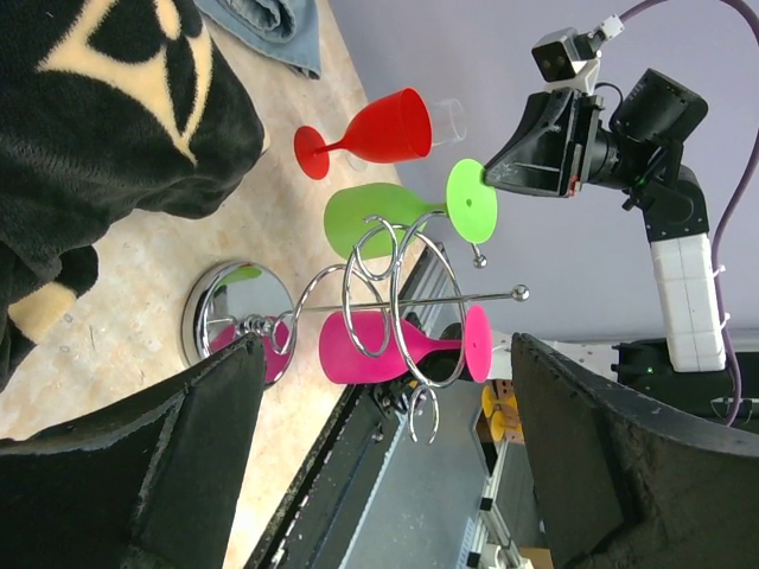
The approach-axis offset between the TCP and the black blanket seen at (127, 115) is 13.0 centimetres.
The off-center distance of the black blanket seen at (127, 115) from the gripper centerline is 13.2 centimetres to the left.
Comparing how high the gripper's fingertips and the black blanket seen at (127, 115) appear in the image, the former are lower.
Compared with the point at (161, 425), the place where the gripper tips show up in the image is higher.
